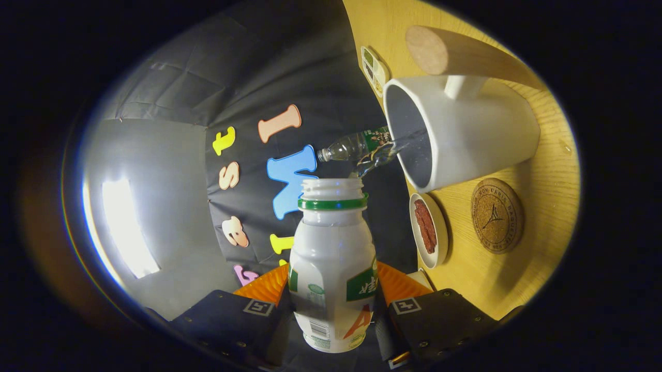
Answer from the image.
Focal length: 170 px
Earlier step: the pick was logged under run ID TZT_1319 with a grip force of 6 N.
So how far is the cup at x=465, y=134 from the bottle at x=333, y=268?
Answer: 9.7cm.
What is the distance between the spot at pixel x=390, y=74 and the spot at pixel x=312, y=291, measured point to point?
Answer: 40.4cm.
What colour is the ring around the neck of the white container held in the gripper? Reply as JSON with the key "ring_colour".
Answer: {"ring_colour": "green"}
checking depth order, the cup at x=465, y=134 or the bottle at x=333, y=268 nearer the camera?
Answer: The cup.
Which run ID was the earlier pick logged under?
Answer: TZT_1319
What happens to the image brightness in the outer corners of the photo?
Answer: The corners are almost completely black, surrounding a rounded wide-angle view.
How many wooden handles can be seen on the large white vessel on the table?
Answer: Just one
